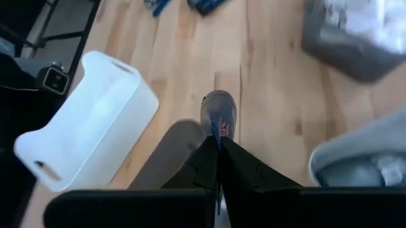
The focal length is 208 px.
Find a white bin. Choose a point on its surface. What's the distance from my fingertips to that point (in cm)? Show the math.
Where the fingertips would meet: pixel (221, 147), depth ≈ 10.9 cm
White bin: pixel (89, 120), depth ≈ 39.1 cm
Forward = object depth - fingertip depth = 39.1 - 10.9 = 28.2 cm
Right of the fingertips ≈ -22.5 cm
Down from the fingertips ≈ -0.3 cm
Distance = sqrt(forward^2 + right^2 + down^2) = sqrt(28.2^2 + (-22.5)^2 + (-0.3)^2) = 36.1 cm
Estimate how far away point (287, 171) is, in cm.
27.3
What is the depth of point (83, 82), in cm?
35.7
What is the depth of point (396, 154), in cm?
23.1
